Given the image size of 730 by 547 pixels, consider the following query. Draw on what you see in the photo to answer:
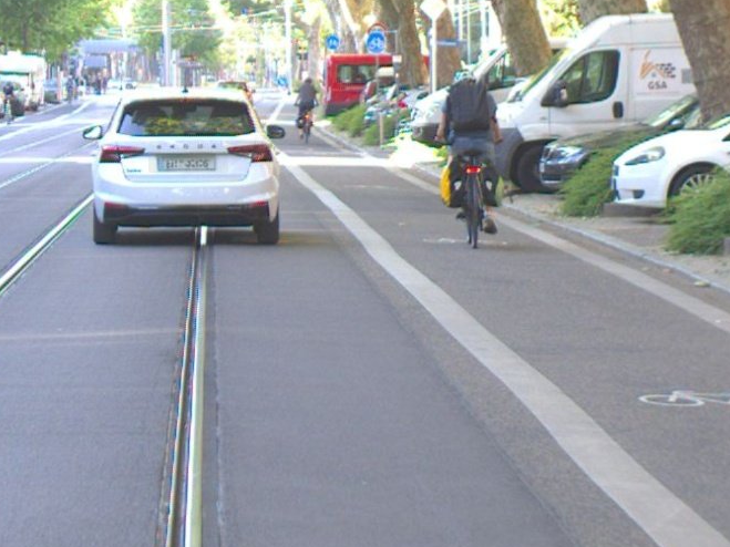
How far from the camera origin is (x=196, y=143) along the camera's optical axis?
33524mm

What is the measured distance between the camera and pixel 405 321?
75.8 feet

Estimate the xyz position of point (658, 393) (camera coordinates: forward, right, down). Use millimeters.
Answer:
(18459, 1419, 576)

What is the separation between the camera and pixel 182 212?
33.7 m

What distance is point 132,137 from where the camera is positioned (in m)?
33.9

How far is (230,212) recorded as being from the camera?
111ft

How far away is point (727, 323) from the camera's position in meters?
24.0

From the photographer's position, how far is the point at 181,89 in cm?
3411

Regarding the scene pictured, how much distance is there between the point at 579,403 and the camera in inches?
694

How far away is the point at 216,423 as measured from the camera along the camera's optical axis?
16740 mm
